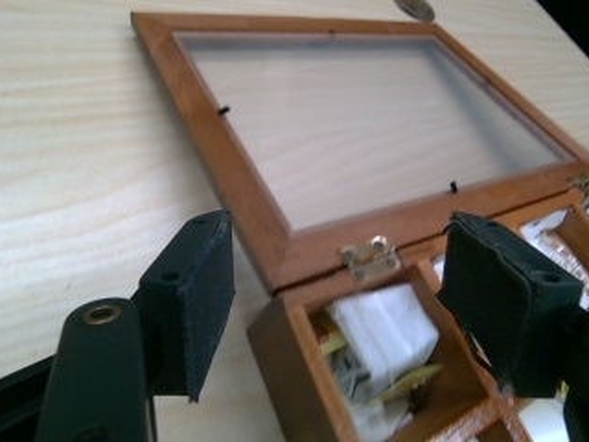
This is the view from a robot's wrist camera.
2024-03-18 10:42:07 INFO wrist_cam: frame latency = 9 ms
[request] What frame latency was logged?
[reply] The logged frame latency was 9 ms.
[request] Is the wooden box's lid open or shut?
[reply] The lid is open.
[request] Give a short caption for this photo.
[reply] Gripper above a wooden compartment box
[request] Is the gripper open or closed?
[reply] The gripper is open.
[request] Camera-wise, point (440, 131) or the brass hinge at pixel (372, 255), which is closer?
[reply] The brass hinge at pixel (372, 255)
